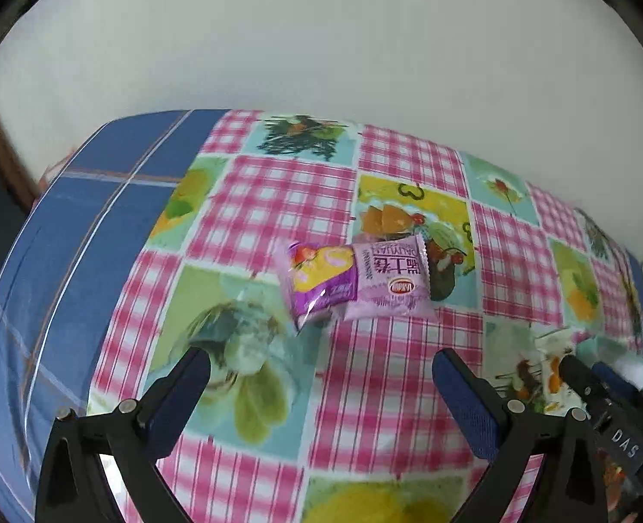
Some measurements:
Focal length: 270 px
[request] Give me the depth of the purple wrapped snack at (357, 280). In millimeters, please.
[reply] 151 millimeters.
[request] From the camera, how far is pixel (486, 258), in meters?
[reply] 0.209 meters.
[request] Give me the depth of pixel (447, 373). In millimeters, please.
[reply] 90 millimeters.
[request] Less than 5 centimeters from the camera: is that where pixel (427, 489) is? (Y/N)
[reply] N.
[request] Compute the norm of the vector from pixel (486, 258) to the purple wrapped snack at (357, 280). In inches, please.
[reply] 5.6 inches.
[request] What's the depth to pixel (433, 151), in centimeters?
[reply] 27.3 centimeters.
